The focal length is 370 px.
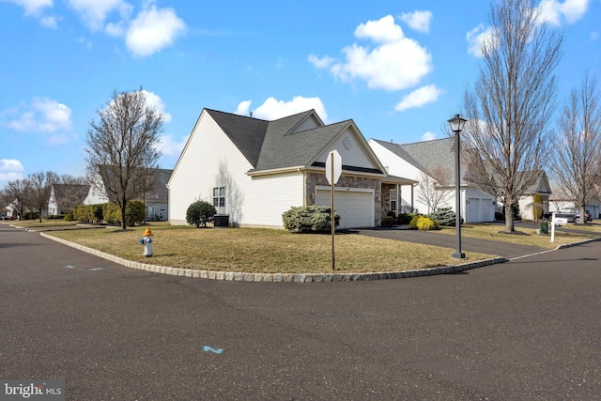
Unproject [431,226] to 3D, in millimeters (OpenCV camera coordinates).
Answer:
(7784, 1562, 21844)

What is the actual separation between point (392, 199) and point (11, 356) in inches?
1053

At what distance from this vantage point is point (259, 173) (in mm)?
20938

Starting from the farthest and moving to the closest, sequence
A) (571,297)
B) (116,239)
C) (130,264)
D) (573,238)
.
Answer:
(573,238)
(116,239)
(130,264)
(571,297)

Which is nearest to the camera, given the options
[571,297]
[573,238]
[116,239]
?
[571,297]

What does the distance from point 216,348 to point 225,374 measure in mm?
673

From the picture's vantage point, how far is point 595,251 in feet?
50.0

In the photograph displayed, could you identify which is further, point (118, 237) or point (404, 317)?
point (118, 237)

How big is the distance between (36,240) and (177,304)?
1680 cm

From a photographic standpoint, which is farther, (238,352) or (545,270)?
(545,270)

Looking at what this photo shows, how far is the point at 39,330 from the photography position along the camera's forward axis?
475cm

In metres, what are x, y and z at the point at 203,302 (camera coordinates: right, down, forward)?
(-1.64, 1.73, 6.21)

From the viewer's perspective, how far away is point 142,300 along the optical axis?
20.7 ft

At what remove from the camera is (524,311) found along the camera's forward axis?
584 centimetres

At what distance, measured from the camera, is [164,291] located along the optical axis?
702 centimetres

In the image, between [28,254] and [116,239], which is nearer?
[28,254]

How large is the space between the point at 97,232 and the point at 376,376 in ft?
71.5

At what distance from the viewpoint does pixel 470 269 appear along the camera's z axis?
10352 mm

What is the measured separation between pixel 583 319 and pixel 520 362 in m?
2.37

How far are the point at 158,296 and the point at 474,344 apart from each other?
5.17m

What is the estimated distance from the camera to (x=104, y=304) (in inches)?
238

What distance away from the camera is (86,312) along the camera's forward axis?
5.61 m

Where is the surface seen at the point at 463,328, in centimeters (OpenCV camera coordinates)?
(221, 173, 498)
